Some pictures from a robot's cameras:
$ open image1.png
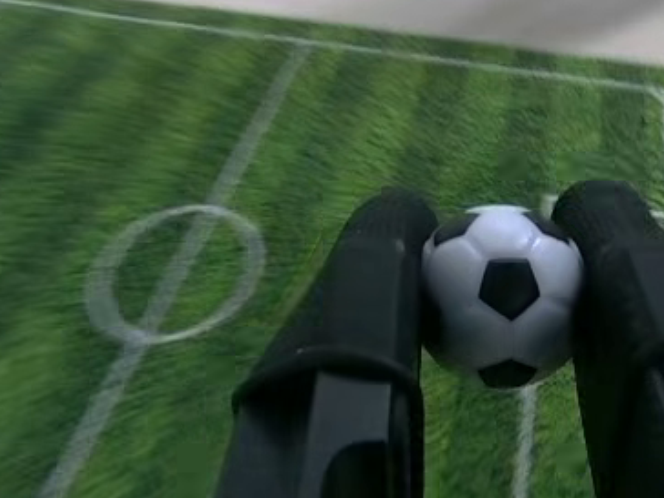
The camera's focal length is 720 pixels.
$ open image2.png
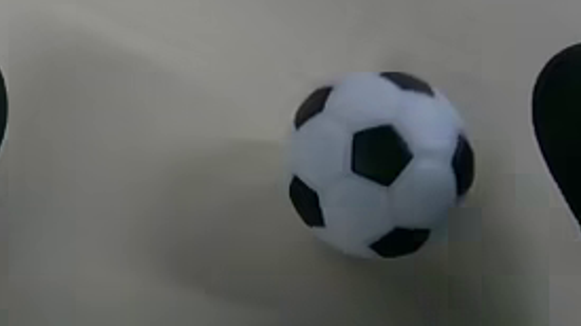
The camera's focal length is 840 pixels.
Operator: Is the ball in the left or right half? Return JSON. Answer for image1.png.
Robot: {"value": "right"}
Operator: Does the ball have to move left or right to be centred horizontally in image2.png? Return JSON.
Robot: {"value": "left"}
